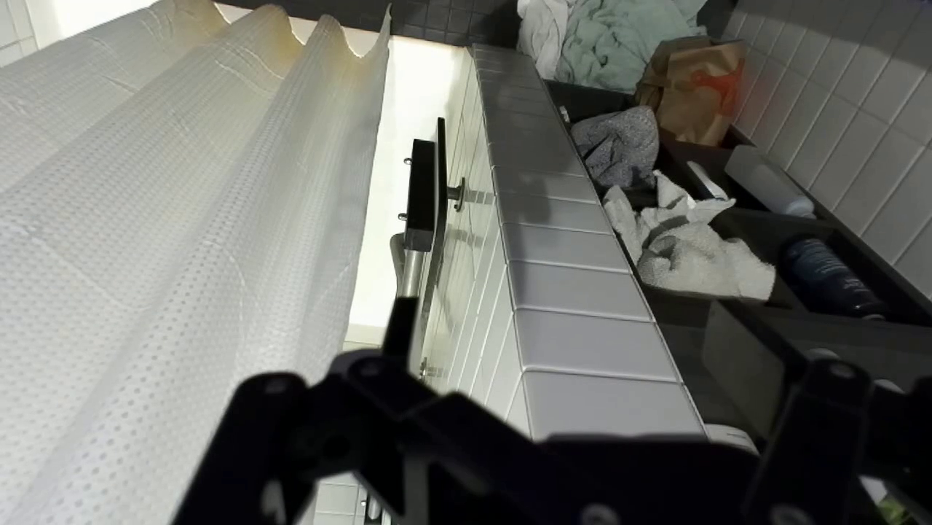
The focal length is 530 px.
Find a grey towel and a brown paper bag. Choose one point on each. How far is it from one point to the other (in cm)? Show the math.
Grey towel: pixel (616, 139), depth ≈ 93.9 cm
Brown paper bag: pixel (687, 86), depth ≈ 105.5 cm
Offset in the image plane ≈ 21.7 cm
Depth offset = 105.5 - 93.9 = 11.6 cm
Total distance = √(offset in the image plane² + depth offset²) = √(21.7² + 11.6²) = 24.6 cm
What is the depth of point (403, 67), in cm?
127.5
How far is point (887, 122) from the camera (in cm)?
79.3
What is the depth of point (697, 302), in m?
0.60
